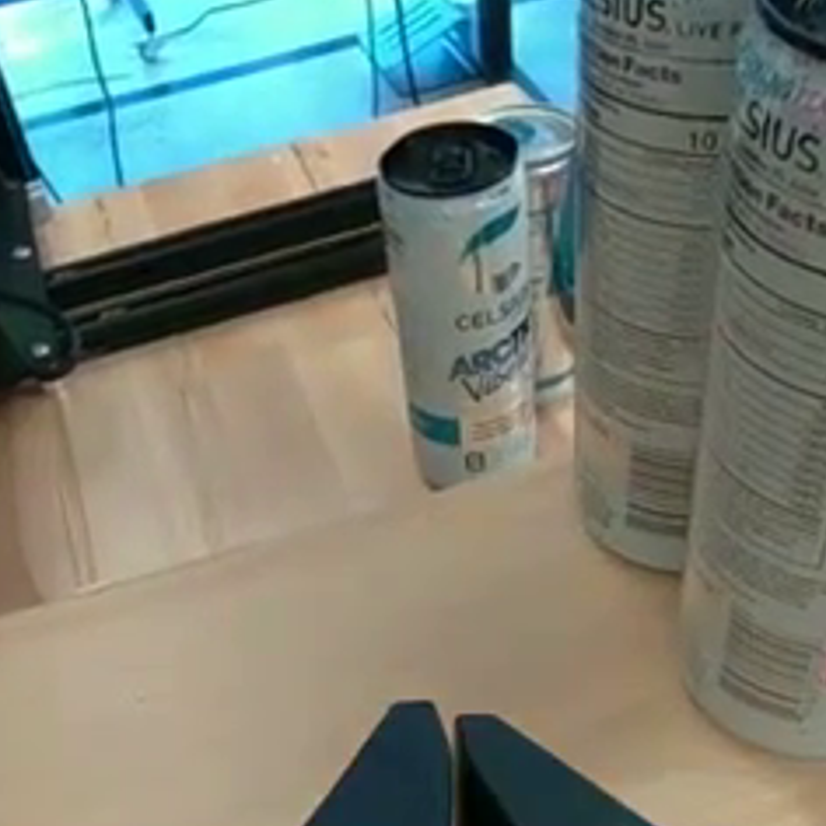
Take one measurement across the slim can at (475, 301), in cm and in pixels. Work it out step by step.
True span ≈ 5.5 cm
Opposite edges: (396, 312), (532, 294)
Apparent span = √((532 − 396)² + (312 − 294)²) = 137 px
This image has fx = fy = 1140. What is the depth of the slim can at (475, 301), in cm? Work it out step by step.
Distance from the camera = focal length × true span / apparent span = 1140 × 5.5 / 137 = 45.8 cm
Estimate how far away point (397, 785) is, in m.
0.085
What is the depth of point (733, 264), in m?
0.179
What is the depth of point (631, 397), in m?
0.257
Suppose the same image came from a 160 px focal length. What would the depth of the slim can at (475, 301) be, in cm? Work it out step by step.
Distance from the camera = focal length × true span / apparent span = 160 × 5.5 / 137 = 6.4 cm
